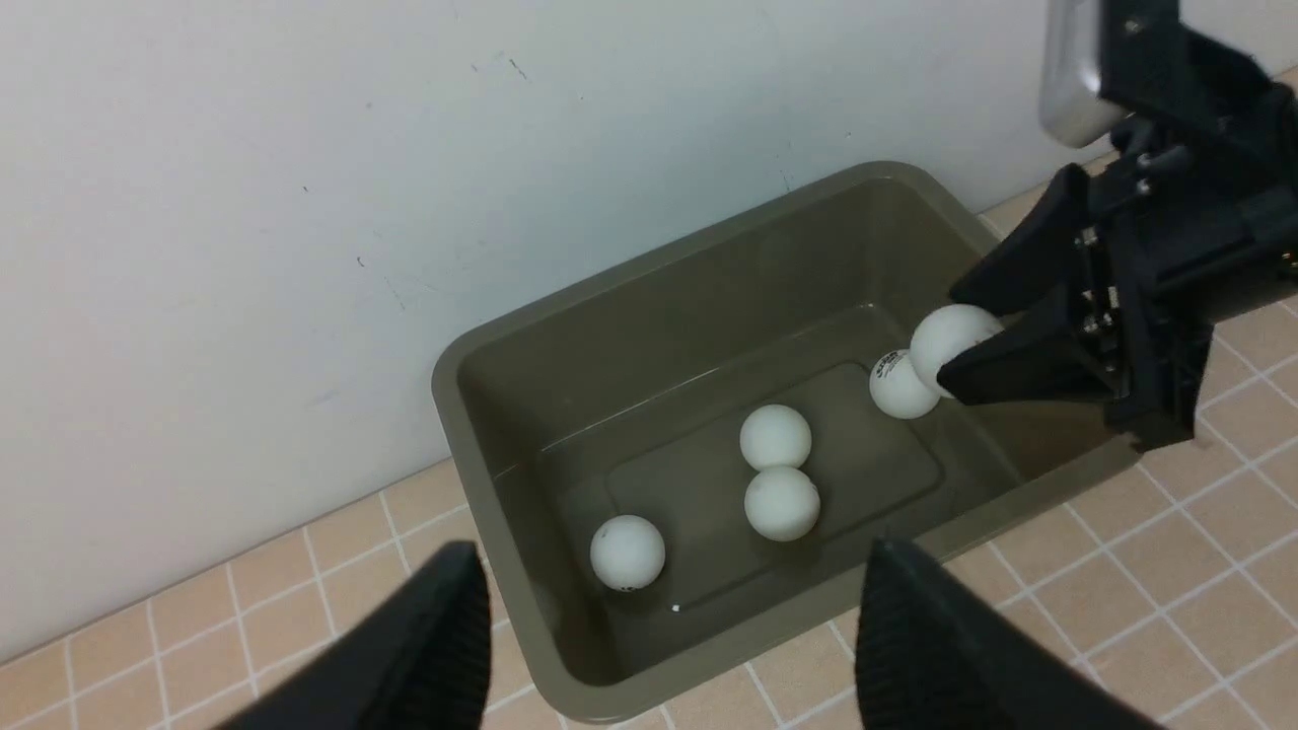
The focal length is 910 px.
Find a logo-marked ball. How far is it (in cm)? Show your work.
Location: (897, 385)
Edges: (879, 359), (920, 417)
Span in pixels = √((920 - 879)² + (417 - 359)²) = 71 px
Physical span ≈ 4.0 cm
Distance from the camera = focal length × physical span / span in pixels = 910 × 4.0 / 71 = 51.3 cm
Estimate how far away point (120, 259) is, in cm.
37.8
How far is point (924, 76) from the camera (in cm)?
51.1
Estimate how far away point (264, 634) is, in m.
0.514
